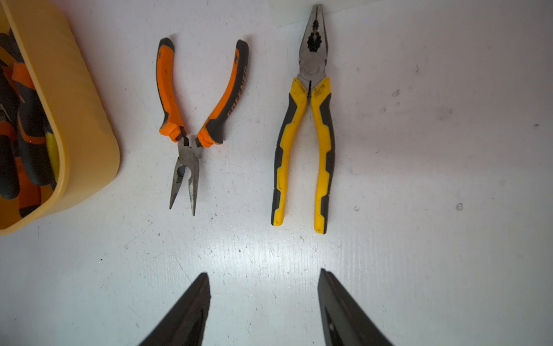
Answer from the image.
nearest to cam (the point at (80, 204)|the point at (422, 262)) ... The point at (422, 262).
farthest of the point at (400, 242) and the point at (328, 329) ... The point at (400, 242).
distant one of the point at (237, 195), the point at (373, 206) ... The point at (237, 195).
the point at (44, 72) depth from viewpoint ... 0.185 meters.
